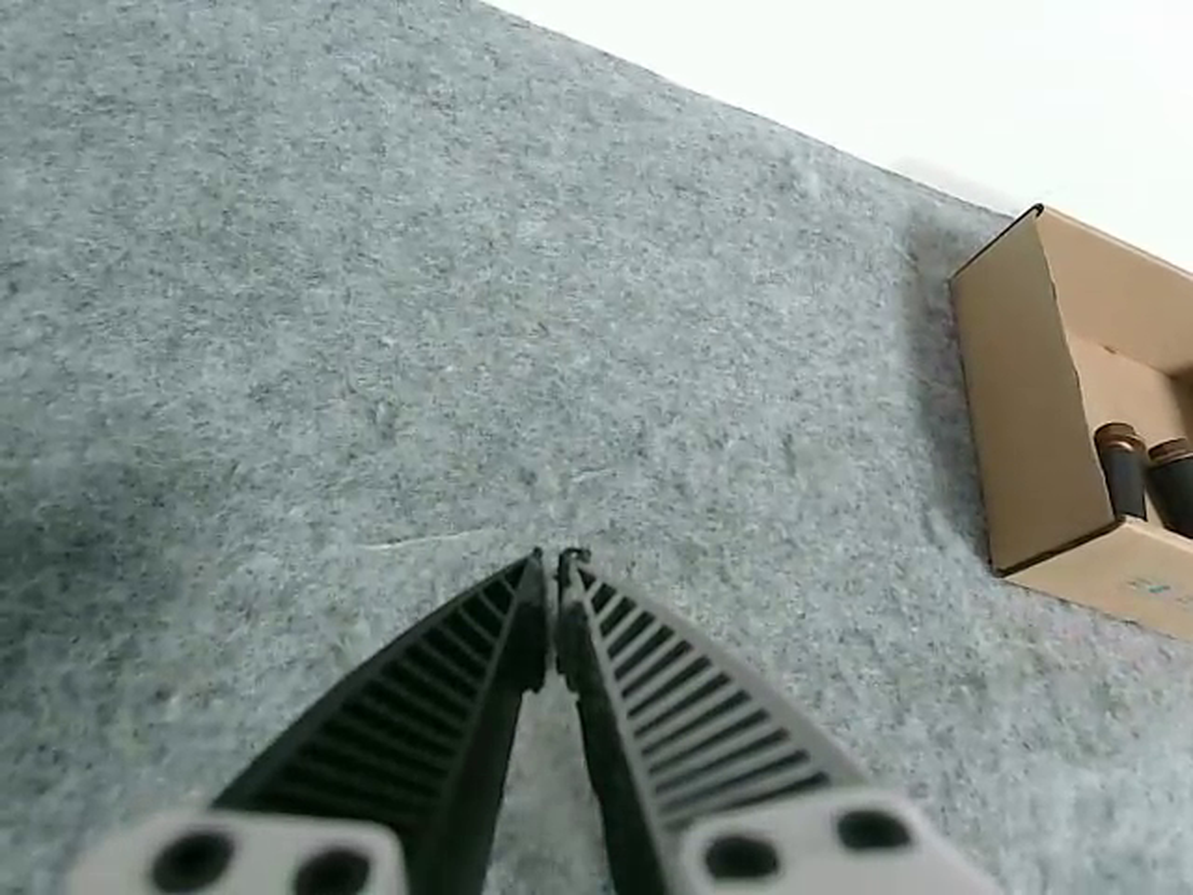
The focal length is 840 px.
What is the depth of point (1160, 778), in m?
0.289
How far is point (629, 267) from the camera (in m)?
0.307
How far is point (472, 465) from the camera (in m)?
0.244
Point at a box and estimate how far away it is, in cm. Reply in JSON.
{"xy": [1100, 321], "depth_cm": 39.2}
